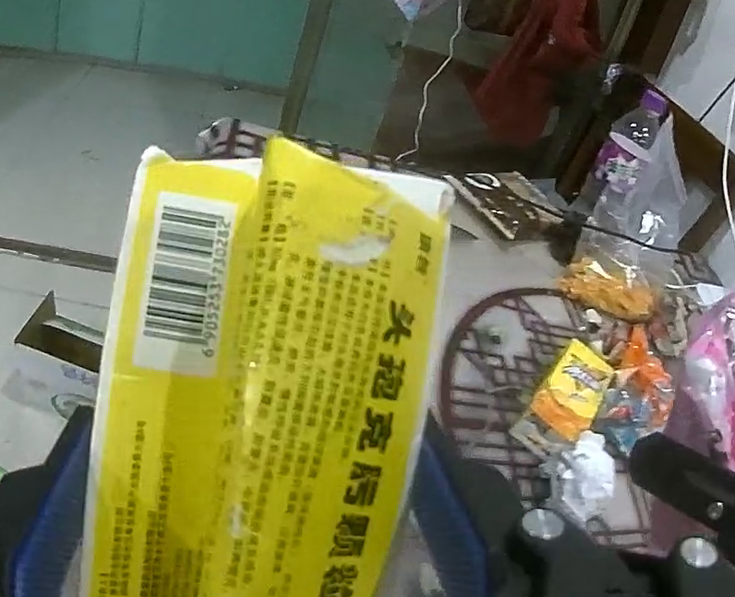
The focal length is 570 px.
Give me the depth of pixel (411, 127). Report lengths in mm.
1254mm.
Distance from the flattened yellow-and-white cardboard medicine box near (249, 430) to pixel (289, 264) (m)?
0.027m.
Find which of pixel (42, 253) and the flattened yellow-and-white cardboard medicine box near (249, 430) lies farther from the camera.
Pixel (42, 253).
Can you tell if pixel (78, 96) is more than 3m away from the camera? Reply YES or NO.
NO.
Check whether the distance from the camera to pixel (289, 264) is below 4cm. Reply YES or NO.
NO.
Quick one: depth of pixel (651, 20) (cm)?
106.6cm.
